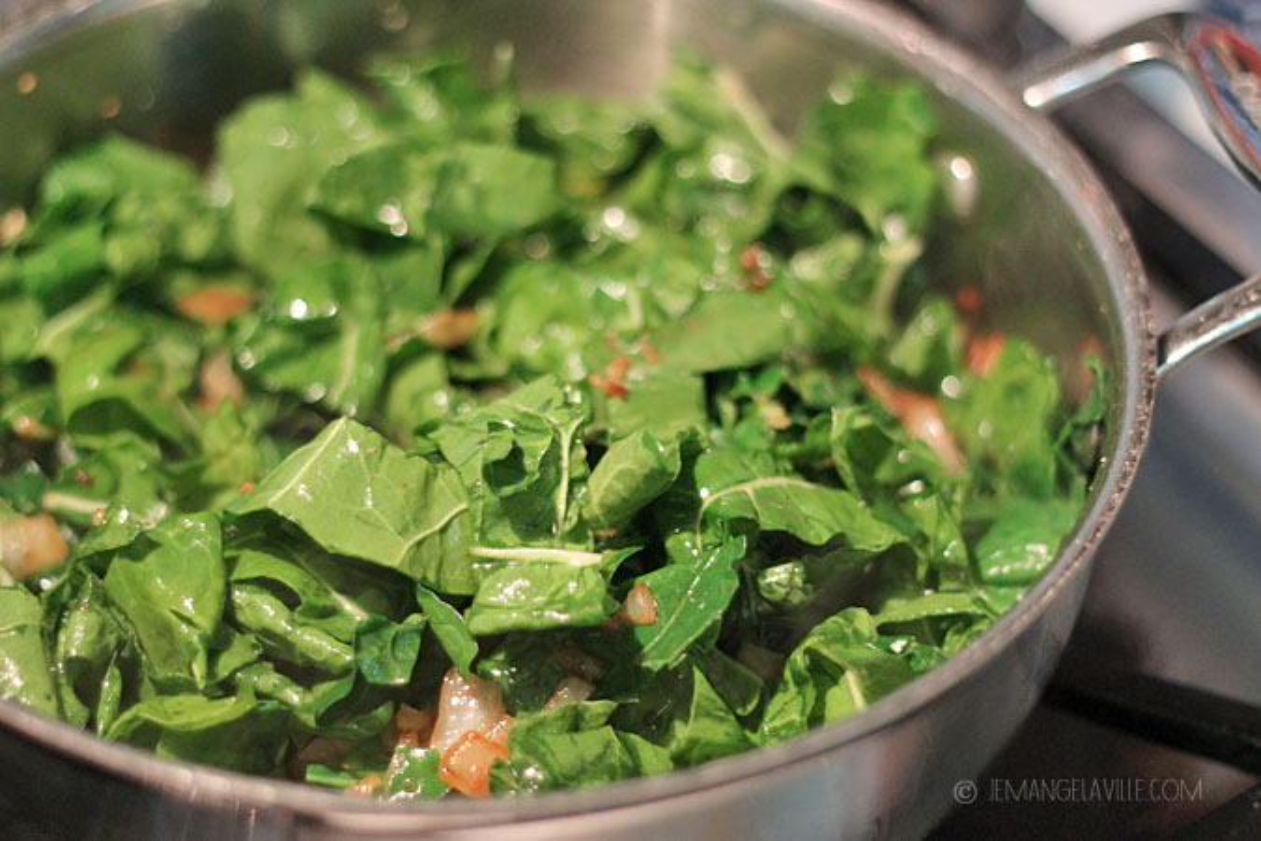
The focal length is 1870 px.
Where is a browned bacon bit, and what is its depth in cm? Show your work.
Pixel: (914, 415)
Edges: (860, 367), (963, 460)
Span in pixels = √((963 - 860)² + (460 - 367)²) = 139 px
Real span ≈ 3.7 cm
Depth = focal length × real span / span in pixels = 1870 × 3.7 / 139 = 49.8 cm
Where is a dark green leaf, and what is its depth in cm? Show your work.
Pixel: (372, 505)
Edges: (281, 466), (467, 544)
Span in pixels = √((467 - 281)² + (544 - 466)²) = 202 px
Real span ≈ 4.3 cm
Depth = focal length × real span / span in pixels = 1870 × 4.3 / 202 = 39.8 cm
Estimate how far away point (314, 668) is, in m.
0.402
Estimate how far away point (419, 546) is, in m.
0.393
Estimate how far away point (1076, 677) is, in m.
0.429
